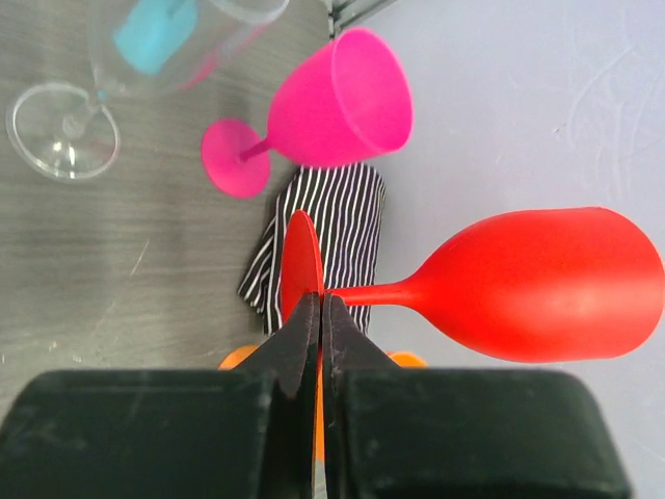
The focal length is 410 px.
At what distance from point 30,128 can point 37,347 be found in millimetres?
143

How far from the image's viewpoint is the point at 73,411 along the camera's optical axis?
0.033 meters

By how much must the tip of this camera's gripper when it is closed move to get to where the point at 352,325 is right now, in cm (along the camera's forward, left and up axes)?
(-4.0, -0.9, -0.1)

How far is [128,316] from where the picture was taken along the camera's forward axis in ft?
0.977

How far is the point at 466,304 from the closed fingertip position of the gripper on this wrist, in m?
0.070

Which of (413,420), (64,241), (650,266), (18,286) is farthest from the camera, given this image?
(64,241)

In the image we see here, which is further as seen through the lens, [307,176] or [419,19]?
[419,19]

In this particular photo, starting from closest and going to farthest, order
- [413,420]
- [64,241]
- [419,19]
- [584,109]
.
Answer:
1. [413,420]
2. [64,241]
3. [584,109]
4. [419,19]

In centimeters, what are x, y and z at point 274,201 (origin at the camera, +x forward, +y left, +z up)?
(40.6, 5.2, 5.3)

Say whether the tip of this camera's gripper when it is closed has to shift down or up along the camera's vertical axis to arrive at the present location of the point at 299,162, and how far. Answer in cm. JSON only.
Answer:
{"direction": "up", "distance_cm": 8.9}

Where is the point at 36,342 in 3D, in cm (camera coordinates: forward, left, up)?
(25.7, 18.4, -5.6)

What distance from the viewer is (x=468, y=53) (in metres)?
0.435

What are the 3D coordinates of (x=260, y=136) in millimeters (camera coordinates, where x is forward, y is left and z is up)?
(400, 65, 115)

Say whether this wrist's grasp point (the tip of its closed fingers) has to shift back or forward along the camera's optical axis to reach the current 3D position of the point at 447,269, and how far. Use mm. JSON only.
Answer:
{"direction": "forward", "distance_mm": 37}

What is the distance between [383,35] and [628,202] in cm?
34.1

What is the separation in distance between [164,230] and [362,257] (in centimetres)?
21.4

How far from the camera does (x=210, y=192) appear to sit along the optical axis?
0.356 m

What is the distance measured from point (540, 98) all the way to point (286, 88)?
25.6 cm

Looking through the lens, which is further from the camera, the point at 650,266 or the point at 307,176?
the point at 307,176

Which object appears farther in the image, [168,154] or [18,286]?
[168,154]

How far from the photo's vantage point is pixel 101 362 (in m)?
0.282

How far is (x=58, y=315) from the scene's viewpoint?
10.49 inches

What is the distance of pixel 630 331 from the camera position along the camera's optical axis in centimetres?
17.7

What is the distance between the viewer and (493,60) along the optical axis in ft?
1.366

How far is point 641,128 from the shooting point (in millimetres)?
332

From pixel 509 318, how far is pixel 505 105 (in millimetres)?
312

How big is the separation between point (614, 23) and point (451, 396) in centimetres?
44.1
